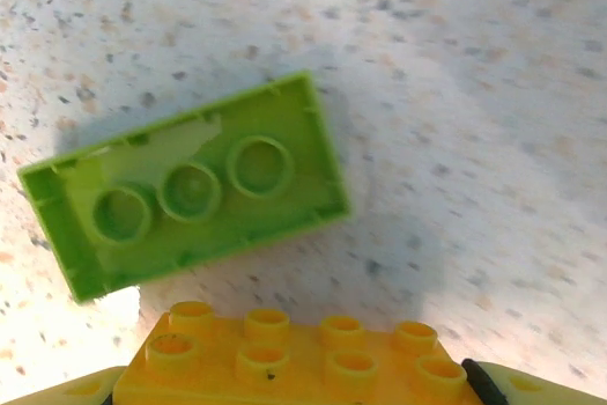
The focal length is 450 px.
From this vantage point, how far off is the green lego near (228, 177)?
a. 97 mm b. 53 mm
a
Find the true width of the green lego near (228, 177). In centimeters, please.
3.1 cm.
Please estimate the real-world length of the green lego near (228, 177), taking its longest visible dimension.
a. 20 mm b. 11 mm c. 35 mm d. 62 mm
d
